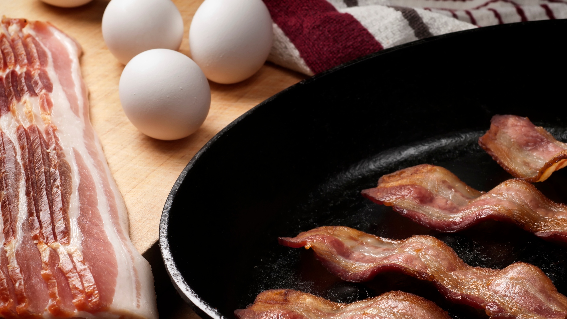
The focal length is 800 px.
Measured across, the white egg @ <165, 94> comes to 1.8 in.
From where the picture was taken, the white egg @ <165, 94> is about 14.7 in away.
